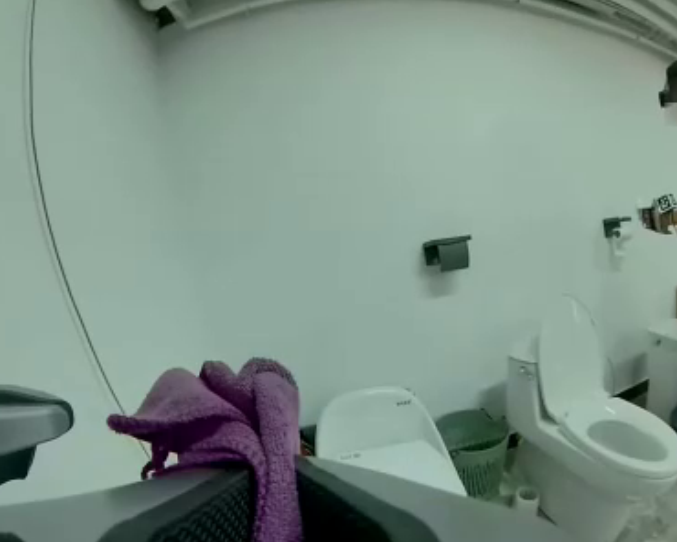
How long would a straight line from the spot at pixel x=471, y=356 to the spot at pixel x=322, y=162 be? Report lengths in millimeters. 1114
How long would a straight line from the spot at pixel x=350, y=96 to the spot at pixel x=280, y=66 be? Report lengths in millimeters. 373
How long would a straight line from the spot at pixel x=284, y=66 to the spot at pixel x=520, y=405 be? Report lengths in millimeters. 1825
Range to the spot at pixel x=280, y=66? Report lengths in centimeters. 123.6
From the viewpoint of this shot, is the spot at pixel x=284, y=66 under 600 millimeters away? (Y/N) N
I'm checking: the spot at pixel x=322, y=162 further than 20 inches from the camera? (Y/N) Y
